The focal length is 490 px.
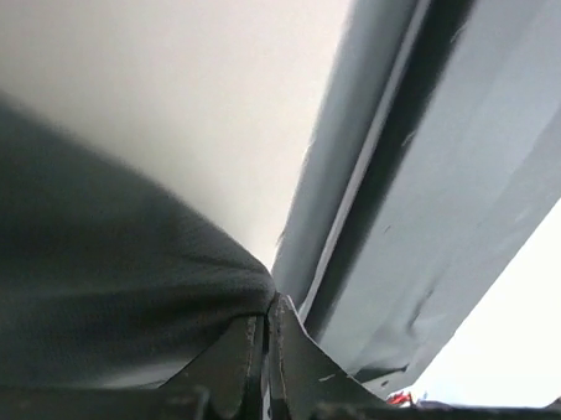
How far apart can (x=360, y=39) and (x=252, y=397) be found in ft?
0.338

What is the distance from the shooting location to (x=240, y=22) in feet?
0.383

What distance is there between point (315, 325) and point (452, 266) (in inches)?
3.03

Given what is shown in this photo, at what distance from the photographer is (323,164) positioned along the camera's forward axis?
0.165 m

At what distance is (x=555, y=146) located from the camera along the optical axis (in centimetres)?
21.2

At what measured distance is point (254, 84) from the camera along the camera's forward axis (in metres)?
0.130

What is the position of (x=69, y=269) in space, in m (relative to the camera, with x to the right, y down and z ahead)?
(-0.057, 0.016, 0.127)

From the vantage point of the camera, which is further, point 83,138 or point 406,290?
point 406,290

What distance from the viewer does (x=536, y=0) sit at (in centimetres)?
15.3

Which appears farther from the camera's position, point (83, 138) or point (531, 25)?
point (531, 25)

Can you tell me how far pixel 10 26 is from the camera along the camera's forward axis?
92mm

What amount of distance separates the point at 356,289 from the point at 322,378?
14.5cm

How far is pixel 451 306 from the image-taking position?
0.283 m

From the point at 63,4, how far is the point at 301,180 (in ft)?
0.293

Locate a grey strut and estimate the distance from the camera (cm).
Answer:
[457, 134], 18.0 cm

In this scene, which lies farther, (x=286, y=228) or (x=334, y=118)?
(x=286, y=228)

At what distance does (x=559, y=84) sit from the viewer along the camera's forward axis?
0.603 ft

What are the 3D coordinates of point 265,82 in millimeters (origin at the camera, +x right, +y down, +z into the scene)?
(-4, -34, 131)
